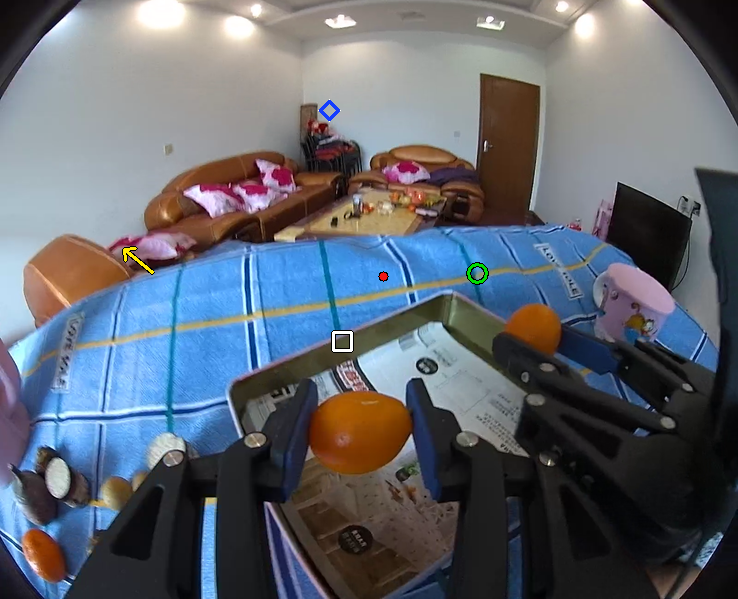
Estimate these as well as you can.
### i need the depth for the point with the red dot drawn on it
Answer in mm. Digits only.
278

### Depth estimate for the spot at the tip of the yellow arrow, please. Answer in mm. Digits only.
901

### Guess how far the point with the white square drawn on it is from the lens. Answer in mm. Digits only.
201

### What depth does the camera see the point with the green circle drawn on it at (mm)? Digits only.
294

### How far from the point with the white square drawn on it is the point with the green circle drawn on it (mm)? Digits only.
183

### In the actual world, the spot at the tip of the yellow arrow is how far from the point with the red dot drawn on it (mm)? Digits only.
1268

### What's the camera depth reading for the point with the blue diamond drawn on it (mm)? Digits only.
3389

